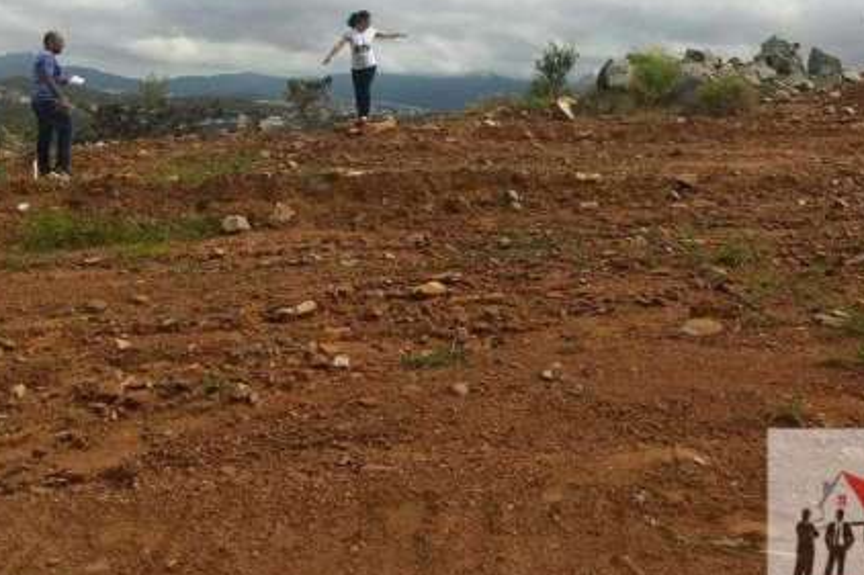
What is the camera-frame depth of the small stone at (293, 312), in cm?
504.3
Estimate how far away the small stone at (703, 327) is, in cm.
463.3
